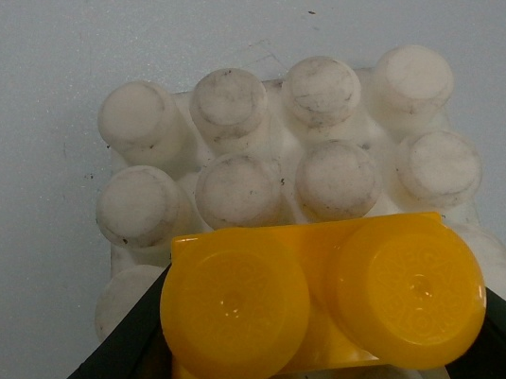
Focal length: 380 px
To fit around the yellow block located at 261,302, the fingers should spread 3 centimetres.
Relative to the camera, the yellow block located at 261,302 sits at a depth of 6 centimetres.
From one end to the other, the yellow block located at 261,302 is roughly 6 centimetres.
